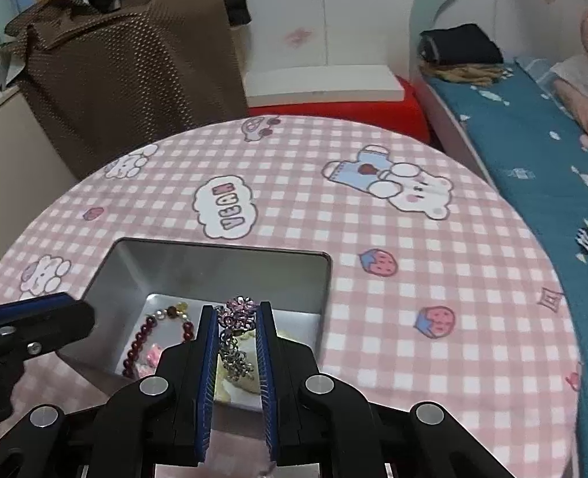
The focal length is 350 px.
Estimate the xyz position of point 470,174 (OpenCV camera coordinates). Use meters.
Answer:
(0.194, -0.067, 0.349)

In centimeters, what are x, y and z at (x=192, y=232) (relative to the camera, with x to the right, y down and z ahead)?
(-9.4, -0.6, 31.9)

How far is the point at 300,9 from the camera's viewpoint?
4.188 feet

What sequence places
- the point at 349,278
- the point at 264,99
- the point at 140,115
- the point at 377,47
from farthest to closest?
the point at 377,47
the point at 264,99
the point at 140,115
the point at 349,278

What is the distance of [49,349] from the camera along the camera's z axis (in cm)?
11.2

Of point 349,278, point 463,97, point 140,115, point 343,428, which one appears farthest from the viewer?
point 463,97

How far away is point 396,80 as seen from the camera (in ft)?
4.25

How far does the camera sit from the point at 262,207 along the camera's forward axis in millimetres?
335

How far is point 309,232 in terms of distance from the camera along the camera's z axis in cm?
30.9

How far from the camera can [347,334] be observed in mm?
239

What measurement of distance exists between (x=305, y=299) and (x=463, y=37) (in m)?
1.39

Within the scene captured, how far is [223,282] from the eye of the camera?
23.7cm

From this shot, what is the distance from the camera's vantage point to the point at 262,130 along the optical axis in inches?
17.13

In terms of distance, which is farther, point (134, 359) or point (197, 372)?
point (134, 359)

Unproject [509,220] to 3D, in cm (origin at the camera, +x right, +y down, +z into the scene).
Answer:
(21.1, -1.6, 29.9)

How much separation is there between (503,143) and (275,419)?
1.08 metres

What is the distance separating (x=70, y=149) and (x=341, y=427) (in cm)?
115.1

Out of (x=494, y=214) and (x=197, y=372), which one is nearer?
(x=197, y=372)

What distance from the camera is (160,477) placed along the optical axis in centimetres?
17.1

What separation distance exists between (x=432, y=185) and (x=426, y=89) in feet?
3.74

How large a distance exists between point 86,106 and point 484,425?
1041 millimetres

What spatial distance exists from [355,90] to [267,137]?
0.97 meters

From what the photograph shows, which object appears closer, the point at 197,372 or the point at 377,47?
the point at 197,372
